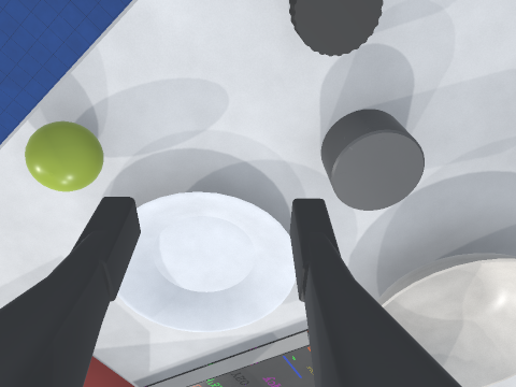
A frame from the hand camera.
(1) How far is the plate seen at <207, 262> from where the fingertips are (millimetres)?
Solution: 197mm
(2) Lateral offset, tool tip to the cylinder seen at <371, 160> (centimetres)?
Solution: right: 8.3cm
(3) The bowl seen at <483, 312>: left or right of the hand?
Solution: right
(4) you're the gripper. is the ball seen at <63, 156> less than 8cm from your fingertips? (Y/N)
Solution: N
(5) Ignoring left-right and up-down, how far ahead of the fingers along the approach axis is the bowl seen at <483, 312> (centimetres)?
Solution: 13.6cm
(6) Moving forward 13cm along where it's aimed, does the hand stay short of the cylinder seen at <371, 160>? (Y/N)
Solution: N
